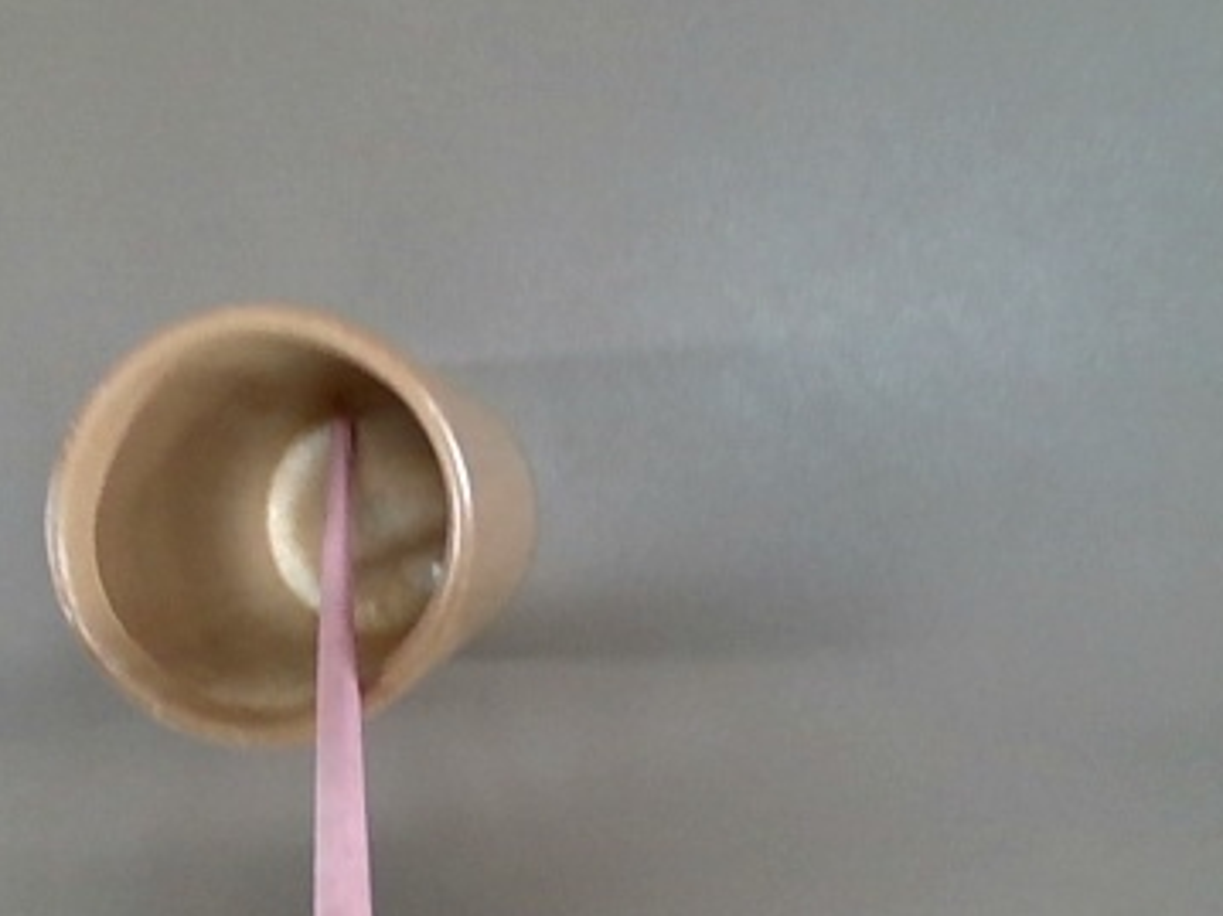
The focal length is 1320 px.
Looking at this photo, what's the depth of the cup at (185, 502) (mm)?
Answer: 315
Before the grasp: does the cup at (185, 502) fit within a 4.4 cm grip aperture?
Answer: no
